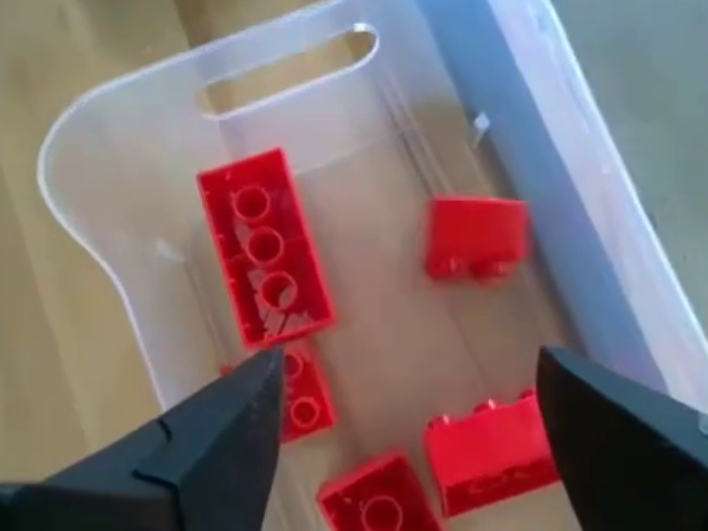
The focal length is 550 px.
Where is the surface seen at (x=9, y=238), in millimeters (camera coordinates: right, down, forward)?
(-134, -10, 214)

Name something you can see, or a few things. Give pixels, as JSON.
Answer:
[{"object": "clear bin", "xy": [319, 73]}]

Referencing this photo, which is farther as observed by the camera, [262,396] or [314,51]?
[314,51]

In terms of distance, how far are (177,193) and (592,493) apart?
18.1 centimetres

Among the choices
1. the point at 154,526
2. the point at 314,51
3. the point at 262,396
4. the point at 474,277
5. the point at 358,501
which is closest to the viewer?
the point at 154,526

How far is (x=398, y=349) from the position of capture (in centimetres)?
20.3

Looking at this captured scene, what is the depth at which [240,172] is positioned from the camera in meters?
0.190

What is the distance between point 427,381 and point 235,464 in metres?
0.132

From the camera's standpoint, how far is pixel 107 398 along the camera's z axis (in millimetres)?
204

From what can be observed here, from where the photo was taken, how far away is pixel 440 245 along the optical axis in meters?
0.184

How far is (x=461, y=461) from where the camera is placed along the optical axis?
16.4 centimetres

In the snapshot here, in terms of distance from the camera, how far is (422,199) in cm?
21.2

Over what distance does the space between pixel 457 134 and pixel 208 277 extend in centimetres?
11.2

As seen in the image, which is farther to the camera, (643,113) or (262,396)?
(643,113)

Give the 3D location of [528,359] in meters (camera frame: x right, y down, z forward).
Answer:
(0.065, 0.035, 0.202)

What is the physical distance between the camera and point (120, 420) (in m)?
0.203

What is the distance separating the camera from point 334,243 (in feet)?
0.689
